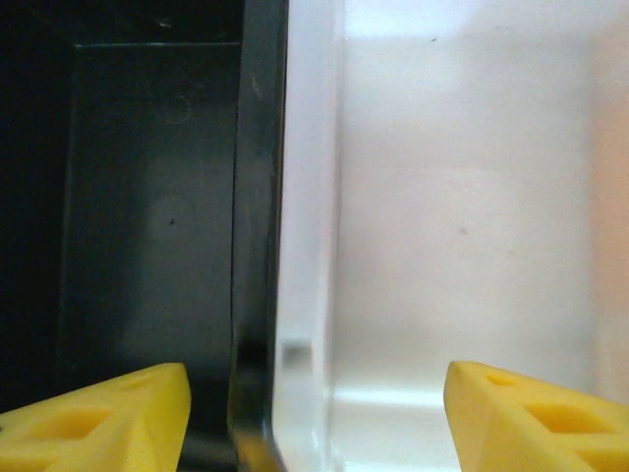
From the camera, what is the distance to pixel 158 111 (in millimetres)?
168

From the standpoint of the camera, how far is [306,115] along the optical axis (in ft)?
0.277

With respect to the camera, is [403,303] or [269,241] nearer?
[269,241]

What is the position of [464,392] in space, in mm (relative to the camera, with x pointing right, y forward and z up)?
(33, 82, -33)

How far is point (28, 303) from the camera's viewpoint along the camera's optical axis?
0.152 meters

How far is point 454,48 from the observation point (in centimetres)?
15.8

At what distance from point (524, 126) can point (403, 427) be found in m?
0.130

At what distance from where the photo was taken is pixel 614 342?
13.8 centimetres

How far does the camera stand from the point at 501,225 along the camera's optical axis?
152 mm

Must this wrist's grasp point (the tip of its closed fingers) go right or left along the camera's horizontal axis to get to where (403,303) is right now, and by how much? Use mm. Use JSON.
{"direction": "right", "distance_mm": 36}

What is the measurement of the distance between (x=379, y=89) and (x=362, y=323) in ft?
0.314

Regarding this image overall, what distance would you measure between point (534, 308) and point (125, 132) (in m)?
0.185

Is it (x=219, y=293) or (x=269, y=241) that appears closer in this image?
(x=269, y=241)

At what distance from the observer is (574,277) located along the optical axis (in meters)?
0.148

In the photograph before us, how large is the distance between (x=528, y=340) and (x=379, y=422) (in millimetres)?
67

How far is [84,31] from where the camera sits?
159mm

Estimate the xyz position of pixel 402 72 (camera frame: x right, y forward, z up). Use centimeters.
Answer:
(3.8, 15.9, 6.8)

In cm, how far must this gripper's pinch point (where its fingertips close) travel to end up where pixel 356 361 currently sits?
6.6

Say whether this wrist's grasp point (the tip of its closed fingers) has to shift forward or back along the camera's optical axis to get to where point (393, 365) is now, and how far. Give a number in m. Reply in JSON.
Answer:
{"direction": "forward", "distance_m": 0.060}

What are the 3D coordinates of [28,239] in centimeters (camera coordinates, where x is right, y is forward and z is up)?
(-11.2, 15.1, -0.1)

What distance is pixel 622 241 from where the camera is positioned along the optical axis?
13.4 centimetres

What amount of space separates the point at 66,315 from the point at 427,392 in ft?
0.513

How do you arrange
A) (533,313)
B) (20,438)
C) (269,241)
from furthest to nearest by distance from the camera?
(533,313), (269,241), (20,438)

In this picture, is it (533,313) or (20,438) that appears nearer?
(20,438)

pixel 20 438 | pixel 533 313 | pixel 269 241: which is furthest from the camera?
pixel 533 313

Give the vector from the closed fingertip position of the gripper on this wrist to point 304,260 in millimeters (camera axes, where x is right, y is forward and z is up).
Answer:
(-3, -10, 30)

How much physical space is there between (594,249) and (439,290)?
2.38 inches
